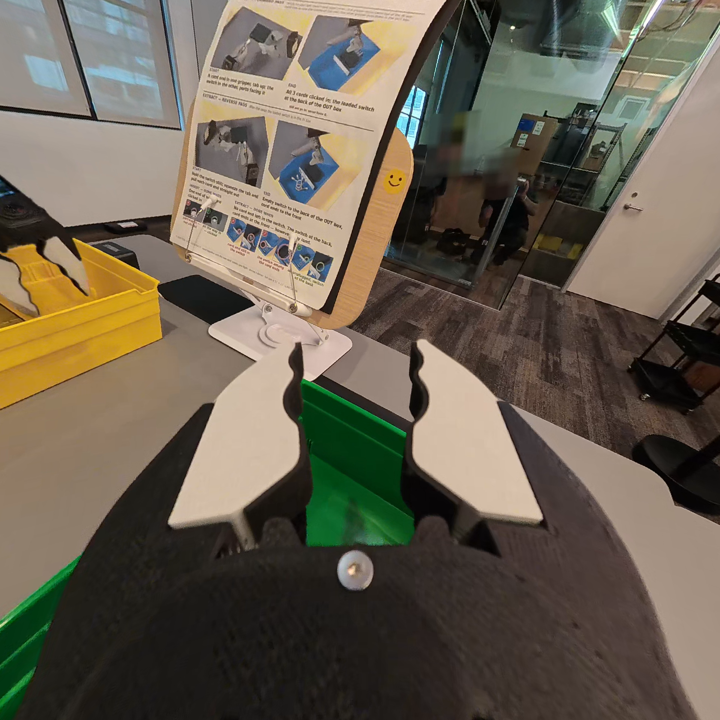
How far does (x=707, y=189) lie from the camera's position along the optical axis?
8.491 ft

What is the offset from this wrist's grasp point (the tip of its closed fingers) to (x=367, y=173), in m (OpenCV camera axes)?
(0.010, -0.199, 0.188)

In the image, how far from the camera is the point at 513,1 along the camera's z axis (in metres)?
3.807

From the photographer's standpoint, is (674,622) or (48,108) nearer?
(674,622)

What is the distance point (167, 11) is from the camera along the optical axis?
2357 mm

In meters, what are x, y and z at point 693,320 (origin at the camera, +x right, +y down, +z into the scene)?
(3.271, -0.385, 2.966)

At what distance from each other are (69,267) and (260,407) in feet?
1.681

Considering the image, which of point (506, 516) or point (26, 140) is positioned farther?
point (26, 140)

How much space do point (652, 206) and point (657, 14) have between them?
144.6 centimetres

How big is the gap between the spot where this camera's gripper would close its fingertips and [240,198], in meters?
0.369

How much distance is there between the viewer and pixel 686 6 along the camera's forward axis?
2.309 m

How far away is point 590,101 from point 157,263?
160.04 inches

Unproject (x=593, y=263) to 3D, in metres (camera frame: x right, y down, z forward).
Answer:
(2.452, -1.016, 3.178)

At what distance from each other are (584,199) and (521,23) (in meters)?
2.738

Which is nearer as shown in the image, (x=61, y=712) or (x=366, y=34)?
(x=61, y=712)

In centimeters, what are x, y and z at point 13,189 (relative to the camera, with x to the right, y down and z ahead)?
(-35.5, -17.4, 30.9)

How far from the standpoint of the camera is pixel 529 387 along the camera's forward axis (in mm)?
1807

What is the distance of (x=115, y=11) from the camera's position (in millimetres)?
2151

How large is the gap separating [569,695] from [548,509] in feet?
0.100

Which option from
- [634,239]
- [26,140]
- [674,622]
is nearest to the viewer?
[674,622]

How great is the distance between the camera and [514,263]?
2499 mm

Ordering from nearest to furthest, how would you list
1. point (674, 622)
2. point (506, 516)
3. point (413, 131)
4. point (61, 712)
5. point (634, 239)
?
point (61, 712) → point (506, 516) → point (674, 622) → point (634, 239) → point (413, 131)

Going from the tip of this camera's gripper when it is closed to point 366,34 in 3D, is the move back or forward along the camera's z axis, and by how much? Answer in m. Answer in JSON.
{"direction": "forward", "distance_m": 0.180}

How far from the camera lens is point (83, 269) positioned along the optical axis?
43.2 centimetres

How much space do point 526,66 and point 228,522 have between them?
5.583m

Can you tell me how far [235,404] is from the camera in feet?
0.301

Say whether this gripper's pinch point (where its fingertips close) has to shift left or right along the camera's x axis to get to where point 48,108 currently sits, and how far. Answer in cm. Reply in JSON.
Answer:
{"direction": "left", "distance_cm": 212.6}
